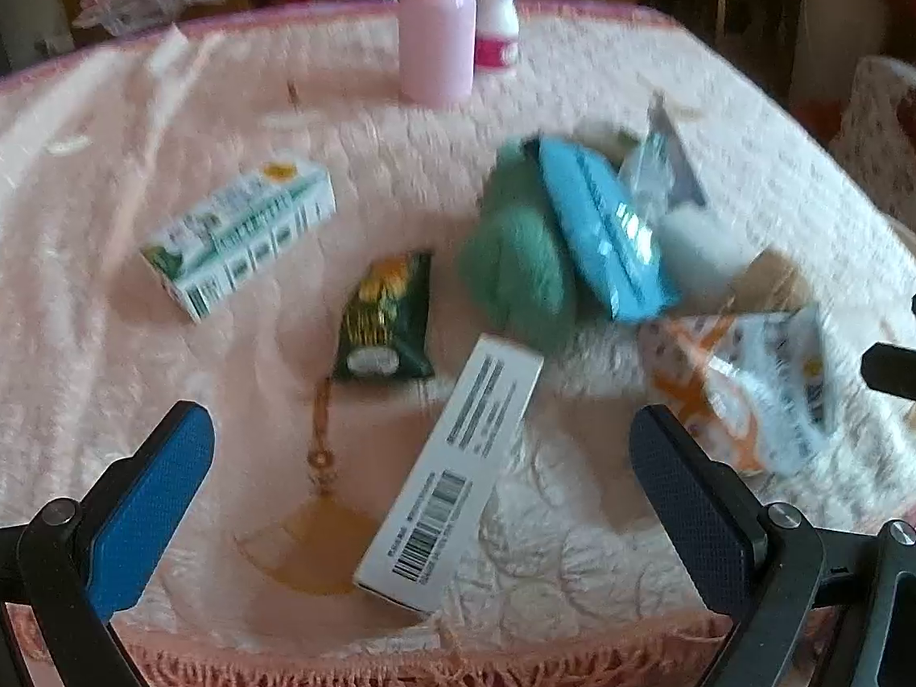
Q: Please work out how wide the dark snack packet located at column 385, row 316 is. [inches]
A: 1.7 inches
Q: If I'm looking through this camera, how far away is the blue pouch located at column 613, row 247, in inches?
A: 9.3 inches
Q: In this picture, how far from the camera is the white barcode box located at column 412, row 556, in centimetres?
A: 13.3 centimetres
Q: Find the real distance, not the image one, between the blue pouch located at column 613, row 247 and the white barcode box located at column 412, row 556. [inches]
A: 6.8 inches
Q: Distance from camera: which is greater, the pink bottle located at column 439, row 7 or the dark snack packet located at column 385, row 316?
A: the pink bottle
